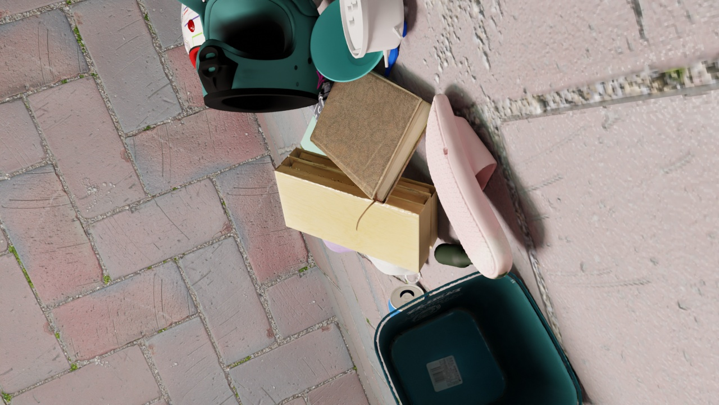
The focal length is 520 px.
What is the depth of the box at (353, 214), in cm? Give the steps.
Edge pixels: (274, 176), (437, 234)
Physical size across the line of sight: about 27.2 cm
Size in the image = sqrt((437 - 274)^2 + (234 - 176)^2) = 173 px
Distance = focal length * physical size / size in the image = 520 * 27.2 / 173 = 81.8 cm
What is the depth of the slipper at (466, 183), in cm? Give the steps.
Edge pixels: (436, 94), (503, 275)
Physical size across the line of sight: about 21.9 cm
Size in the image = sqrt((503 - 436)^2 + (275 - 94)^2) = 193 px
Distance = focal length * physical size / size in the image = 520 * 21.9 / 193 = 59.0 cm
